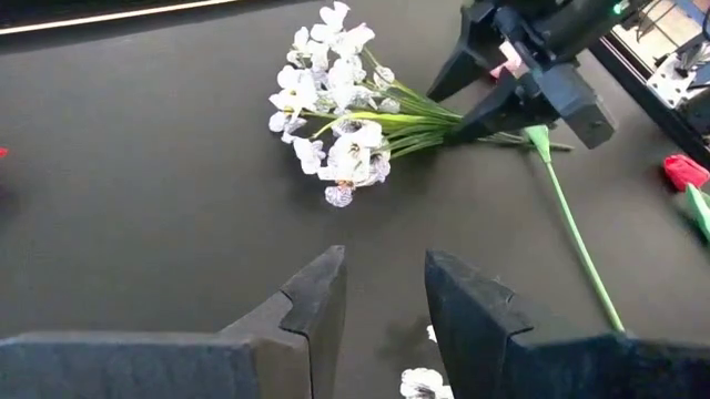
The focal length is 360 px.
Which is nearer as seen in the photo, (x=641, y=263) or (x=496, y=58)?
(x=496, y=58)

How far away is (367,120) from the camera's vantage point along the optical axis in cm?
23.5

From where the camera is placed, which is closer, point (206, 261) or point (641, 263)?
point (206, 261)

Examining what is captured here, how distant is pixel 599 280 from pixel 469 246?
0.424 ft

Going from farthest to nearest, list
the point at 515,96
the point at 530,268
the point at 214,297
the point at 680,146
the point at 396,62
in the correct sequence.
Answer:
the point at 680,146 > the point at 396,62 > the point at 530,268 > the point at 515,96 > the point at 214,297

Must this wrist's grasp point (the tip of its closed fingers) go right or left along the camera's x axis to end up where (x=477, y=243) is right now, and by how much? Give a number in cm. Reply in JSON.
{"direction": "right", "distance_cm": 8.2}

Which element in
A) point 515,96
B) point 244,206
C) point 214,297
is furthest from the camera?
point 515,96

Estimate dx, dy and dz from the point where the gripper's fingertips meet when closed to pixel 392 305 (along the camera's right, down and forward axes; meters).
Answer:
(0.012, 0.046, 0.117)

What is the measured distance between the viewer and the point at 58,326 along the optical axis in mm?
161

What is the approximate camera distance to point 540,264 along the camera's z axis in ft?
0.949

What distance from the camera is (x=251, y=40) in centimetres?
27.8

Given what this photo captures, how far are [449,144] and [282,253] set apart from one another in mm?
173

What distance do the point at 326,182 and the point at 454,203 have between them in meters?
0.105

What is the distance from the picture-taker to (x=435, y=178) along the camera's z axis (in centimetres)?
28.7

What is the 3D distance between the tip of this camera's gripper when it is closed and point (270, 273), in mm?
116

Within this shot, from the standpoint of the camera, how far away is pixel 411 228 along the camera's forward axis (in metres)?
0.257

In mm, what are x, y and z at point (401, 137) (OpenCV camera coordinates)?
(33, -49, 275)

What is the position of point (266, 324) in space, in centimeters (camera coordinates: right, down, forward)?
(-1.5, 2.1, 6.1)

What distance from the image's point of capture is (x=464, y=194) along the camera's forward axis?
292 millimetres

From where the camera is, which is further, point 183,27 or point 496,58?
point 496,58

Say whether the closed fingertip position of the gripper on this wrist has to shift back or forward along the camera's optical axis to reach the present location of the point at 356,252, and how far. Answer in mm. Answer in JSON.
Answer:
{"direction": "forward", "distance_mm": 124}

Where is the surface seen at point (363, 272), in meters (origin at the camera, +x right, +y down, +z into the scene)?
(0.004, 0.044, 0.229)

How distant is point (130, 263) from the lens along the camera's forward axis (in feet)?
0.597

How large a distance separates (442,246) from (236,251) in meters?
0.141

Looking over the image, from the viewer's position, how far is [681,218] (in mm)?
405

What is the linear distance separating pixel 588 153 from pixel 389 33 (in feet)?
0.821

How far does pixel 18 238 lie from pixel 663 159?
0.623 metres
